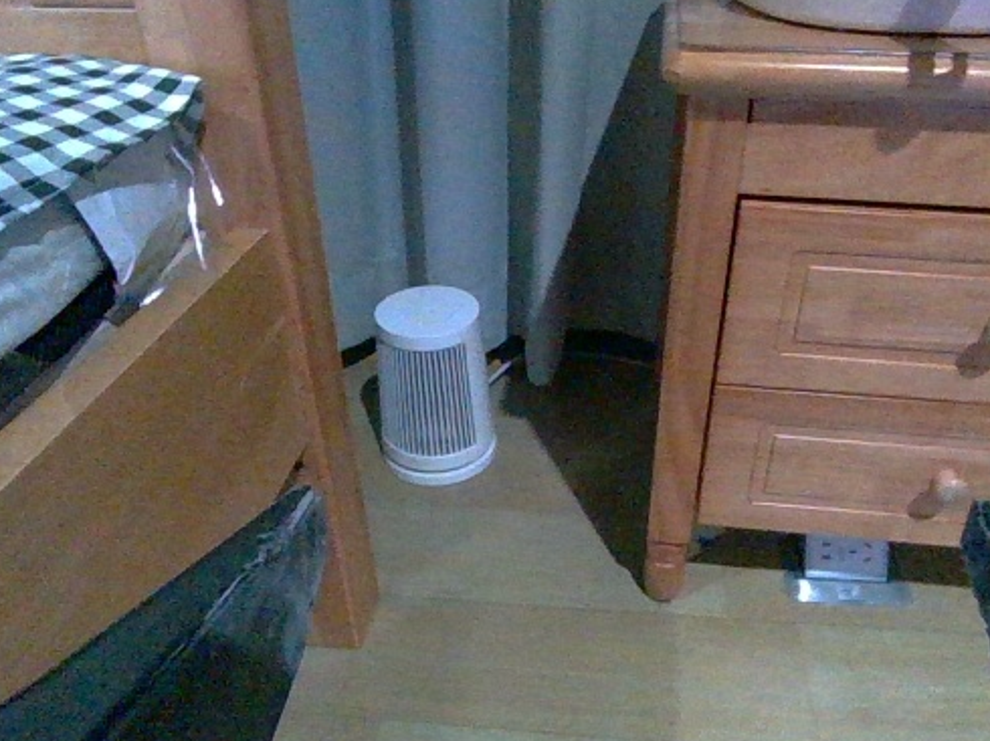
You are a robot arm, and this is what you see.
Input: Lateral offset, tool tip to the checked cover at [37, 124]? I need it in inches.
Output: left by 9.4
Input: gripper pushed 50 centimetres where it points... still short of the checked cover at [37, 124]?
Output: No
